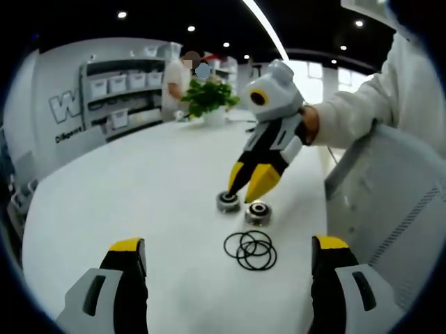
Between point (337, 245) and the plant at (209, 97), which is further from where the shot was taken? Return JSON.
{"estimate": "plant at (209, 97)"}
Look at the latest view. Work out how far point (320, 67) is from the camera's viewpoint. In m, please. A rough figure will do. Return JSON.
{"estimate_m": 3.3}
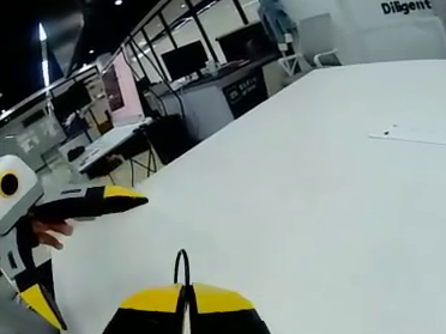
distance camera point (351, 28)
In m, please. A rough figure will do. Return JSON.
{"estimate_m": 1.8}
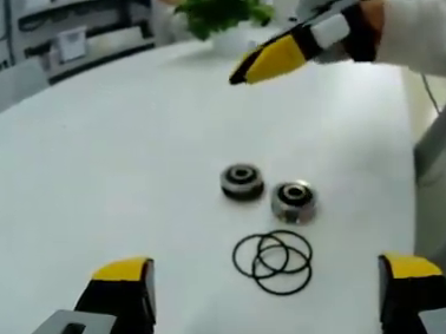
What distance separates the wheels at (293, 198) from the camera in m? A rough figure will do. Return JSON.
{"estimate_m": 0.2}
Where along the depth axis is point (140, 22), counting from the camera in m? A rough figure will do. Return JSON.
{"estimate_m": 2.5}
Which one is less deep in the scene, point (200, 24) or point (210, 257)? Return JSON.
{"estimate": "point (210, 257)"}
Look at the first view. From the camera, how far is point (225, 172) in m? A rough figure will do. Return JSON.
{"estimate_m": 0.4}
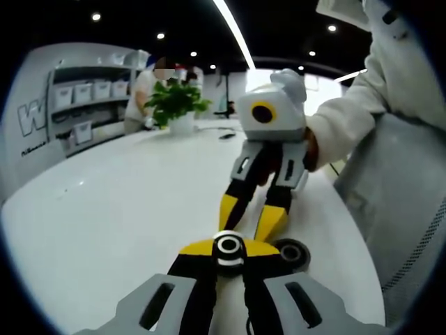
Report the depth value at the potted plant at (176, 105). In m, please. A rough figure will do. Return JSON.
{"estimate_m": 0.7}
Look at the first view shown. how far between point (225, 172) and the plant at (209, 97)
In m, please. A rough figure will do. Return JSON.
{"estimate_m": 0.6}
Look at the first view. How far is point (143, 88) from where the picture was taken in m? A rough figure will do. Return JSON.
{"estimate_m": 1.7}
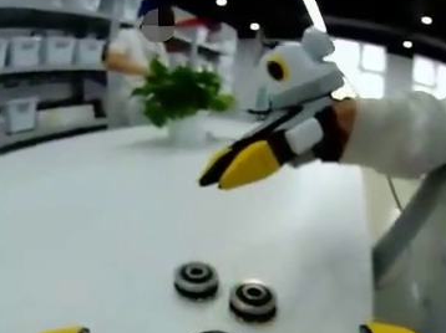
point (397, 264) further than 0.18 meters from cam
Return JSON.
{"estimate": true}
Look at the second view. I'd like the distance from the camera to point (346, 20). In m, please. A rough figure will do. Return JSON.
{"estimate_m": 1.8}
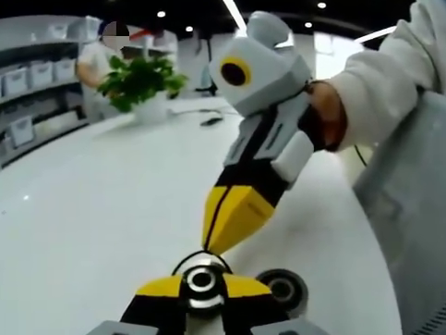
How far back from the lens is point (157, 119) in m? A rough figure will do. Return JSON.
{"estimate_m": 0.7}
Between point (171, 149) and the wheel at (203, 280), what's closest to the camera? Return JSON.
{"estimate": "wheel at (203, 280)"}
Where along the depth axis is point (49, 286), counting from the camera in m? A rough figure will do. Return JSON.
{"estimate_m": 0.1}
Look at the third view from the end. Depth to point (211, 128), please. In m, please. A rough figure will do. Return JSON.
{"estimate_m": 0.9}
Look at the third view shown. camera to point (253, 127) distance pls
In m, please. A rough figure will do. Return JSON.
{"estimate_m": 0.4}
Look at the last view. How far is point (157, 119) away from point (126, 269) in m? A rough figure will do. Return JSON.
{"estimate_m": 0.7}
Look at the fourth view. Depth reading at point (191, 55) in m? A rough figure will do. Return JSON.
{"estimate_m": 3.2}
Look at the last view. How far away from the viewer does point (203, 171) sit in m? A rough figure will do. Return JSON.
{"estimate_m": 0.3}
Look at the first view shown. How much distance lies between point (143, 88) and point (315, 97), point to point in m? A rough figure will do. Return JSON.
{"estimate_m": 4.7}
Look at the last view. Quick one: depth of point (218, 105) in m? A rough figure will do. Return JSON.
{"estimate_m": 1.1}
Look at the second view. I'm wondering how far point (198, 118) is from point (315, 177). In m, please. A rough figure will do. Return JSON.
{"estimate_m": 2.3}
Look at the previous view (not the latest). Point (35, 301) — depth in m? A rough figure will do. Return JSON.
{"estimate_m": 0.2}
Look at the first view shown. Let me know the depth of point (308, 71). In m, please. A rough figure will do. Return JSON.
{"estimate_m": 3.5}
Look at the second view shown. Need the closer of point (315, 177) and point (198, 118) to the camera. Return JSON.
{"estimate": "point (315, 177)"}
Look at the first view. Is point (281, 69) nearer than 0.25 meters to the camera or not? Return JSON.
{"estimate": true}
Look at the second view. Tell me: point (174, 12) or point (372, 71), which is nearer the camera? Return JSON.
{"estimate": "point (372, 71)"}
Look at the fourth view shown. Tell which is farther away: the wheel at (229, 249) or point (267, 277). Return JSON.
{"estimate": "wheel at (229, 249)"}
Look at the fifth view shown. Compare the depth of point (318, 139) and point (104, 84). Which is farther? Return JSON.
{"estimate": "point (104, 84)"}
